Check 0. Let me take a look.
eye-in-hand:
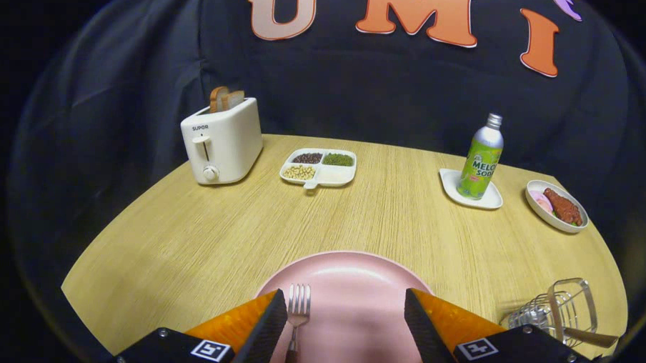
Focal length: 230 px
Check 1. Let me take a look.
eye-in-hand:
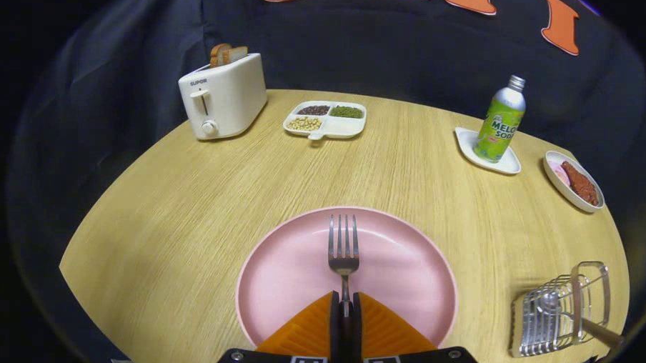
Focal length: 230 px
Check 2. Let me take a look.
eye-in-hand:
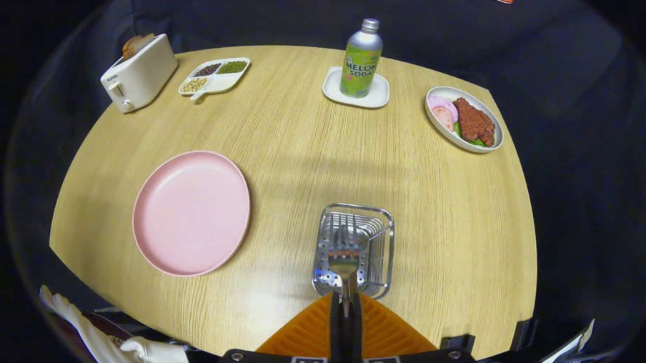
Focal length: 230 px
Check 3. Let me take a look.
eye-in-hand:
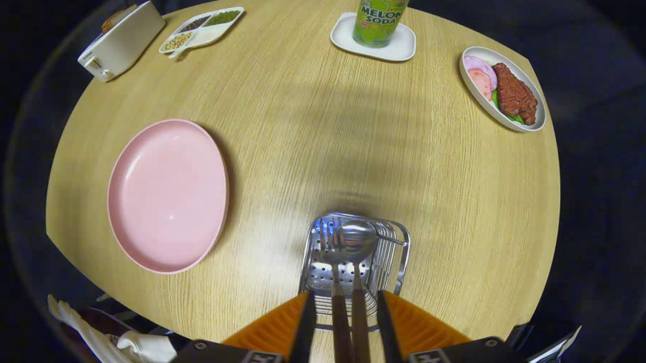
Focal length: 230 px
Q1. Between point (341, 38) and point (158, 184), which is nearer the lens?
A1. point (158, 184)

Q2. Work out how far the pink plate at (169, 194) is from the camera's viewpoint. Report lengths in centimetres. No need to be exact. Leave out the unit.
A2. 25

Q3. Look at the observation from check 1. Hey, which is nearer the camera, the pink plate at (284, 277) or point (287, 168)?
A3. pink plate at (284, 277)

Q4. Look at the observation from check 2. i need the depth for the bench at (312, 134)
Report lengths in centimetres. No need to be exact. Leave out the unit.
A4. 39

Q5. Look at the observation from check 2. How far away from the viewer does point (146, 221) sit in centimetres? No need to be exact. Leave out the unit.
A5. 28

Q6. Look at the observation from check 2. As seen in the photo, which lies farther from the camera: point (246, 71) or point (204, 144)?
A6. point (246, 71)

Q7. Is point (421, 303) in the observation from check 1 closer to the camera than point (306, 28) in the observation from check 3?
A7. Yes

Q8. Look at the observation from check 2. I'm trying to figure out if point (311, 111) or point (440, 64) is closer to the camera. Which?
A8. point (311, 111)

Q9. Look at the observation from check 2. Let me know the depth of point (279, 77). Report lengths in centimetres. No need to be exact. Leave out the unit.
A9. 47

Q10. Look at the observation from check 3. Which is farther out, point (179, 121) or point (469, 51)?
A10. point (469, 51)

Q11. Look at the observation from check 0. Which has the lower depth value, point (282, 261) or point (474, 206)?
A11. point (282, 261)

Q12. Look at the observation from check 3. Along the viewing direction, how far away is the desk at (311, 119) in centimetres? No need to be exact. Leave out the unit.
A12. 28

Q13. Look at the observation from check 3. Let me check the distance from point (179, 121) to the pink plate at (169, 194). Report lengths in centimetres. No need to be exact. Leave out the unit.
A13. 10

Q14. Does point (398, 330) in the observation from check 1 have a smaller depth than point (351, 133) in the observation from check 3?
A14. Yes

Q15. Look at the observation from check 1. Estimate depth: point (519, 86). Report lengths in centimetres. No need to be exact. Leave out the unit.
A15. 25

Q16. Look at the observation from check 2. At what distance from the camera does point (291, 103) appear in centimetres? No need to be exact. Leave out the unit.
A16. 43

